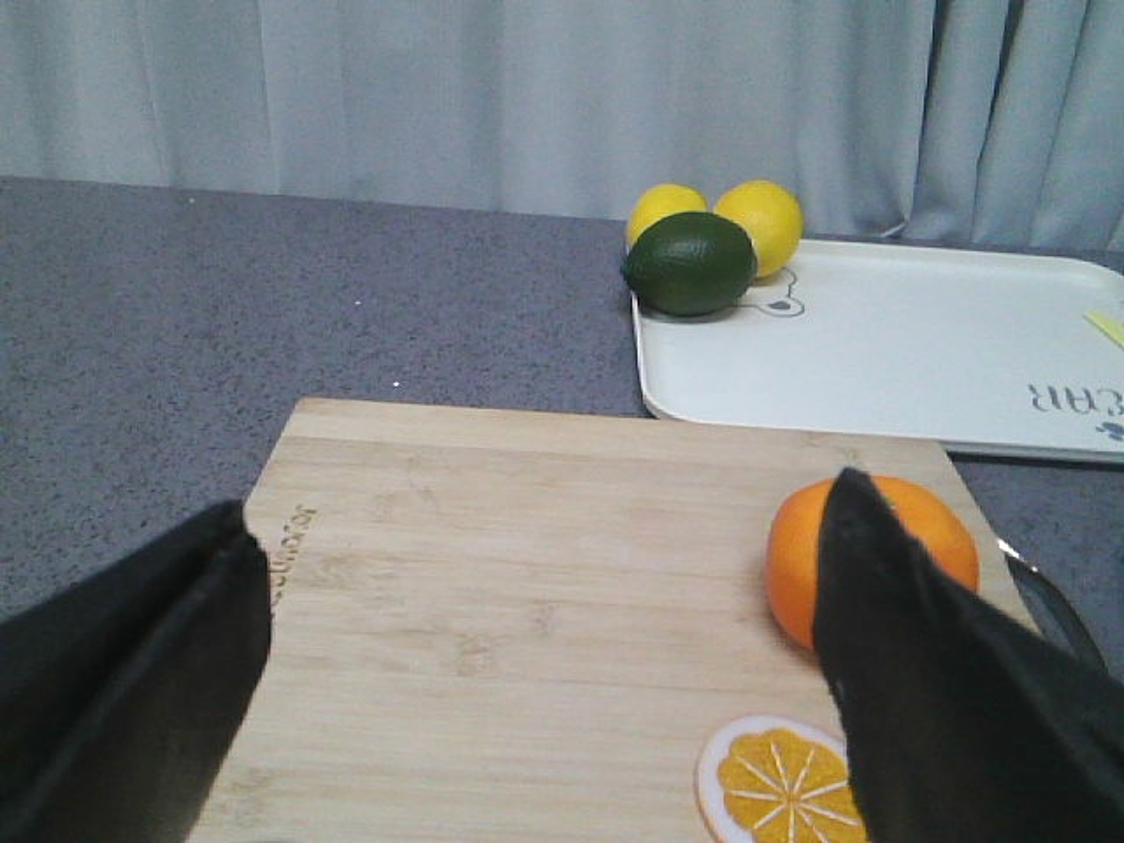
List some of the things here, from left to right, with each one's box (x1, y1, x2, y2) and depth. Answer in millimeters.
- wooden cutting board: [191, 399, 1029, 843], 320 mm
- dark green avocado: [622, 211, 757, 316], 540 mm
- yellow lemon: [625, 183, 708, 248], 614 mm
- white cutting board: [634, 241, 1124, 462], 561 mm
- orange fruit: [695, 715, 868, 843], 271 mm
- yellow lemon: [713, 181, 804, 277], 599 mm
- orange fruit: [766, 476, 980, 648], 310 mm

